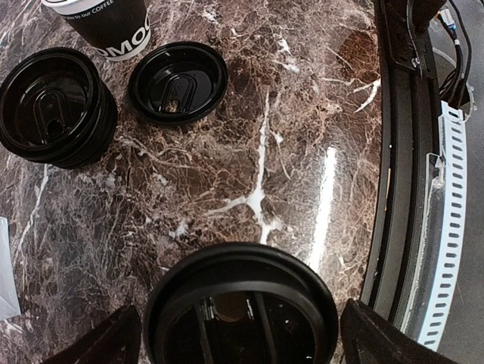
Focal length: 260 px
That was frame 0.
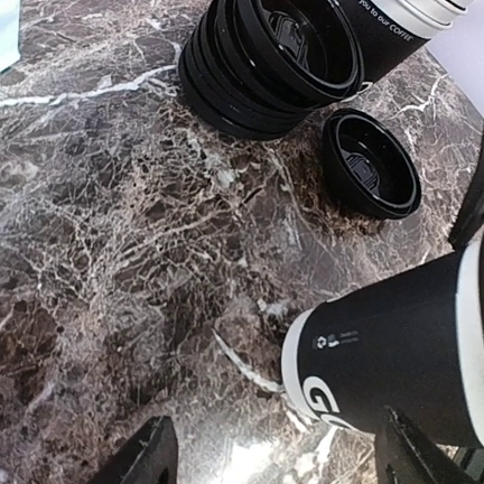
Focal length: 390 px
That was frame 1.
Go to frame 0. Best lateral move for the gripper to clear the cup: right.
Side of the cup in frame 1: right.
